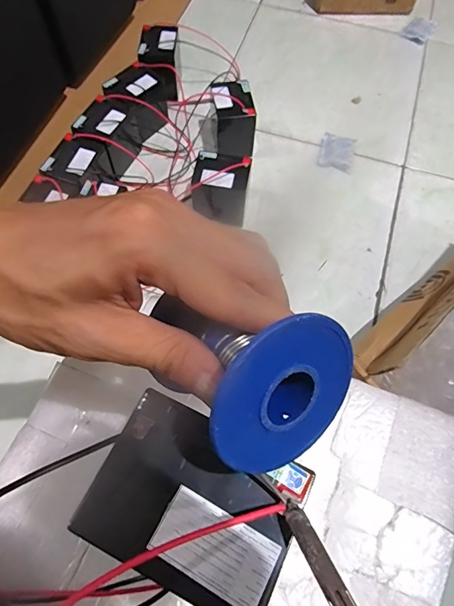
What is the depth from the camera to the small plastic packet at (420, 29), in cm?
97.6
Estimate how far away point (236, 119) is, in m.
0.74
